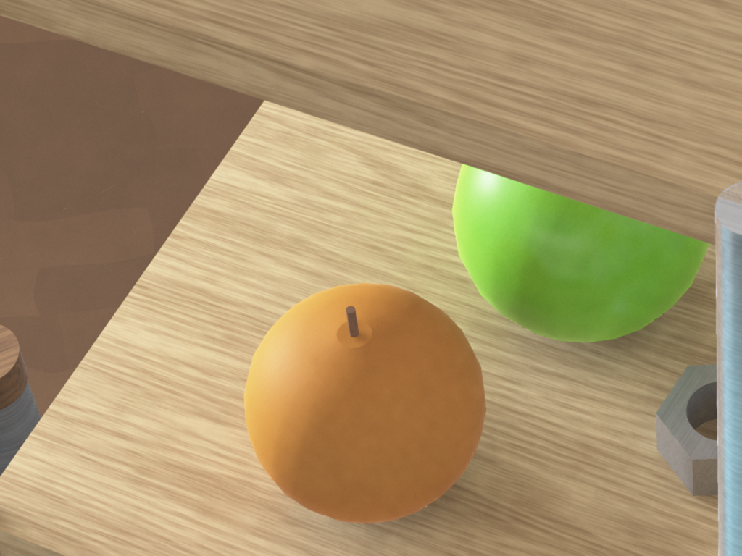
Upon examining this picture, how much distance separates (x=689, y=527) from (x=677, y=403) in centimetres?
3.4

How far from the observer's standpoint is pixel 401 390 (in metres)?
0.80

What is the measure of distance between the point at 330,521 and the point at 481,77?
0.25 meters

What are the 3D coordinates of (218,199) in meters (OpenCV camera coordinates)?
(-0.046, -0.024, 0.919)

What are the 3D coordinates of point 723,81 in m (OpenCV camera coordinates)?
(0.070, -0.039, 0.608)

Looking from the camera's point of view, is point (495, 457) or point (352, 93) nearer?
point (352, 93)

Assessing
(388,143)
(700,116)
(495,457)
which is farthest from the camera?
(388,143)

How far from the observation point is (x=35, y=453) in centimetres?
86.4

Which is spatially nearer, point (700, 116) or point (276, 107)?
point (700, 116)

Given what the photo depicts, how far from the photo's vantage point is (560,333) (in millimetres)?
846

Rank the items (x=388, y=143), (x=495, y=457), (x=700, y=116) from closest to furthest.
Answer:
(x=700, y=116)
(x=495, y=457)
(x=388, y=143)

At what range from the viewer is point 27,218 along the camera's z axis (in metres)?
2.83

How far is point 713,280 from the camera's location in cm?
88.1

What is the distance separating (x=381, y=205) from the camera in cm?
91.1

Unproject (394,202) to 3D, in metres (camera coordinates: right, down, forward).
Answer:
(0.007, -0.023, 0.912)

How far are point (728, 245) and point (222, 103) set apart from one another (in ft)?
7.65

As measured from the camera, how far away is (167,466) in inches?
33.74

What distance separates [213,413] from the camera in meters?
0.87

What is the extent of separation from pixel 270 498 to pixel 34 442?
7.2 cm

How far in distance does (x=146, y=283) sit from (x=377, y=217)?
71mm

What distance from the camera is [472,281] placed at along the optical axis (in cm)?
89.0

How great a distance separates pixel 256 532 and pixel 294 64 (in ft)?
0.81
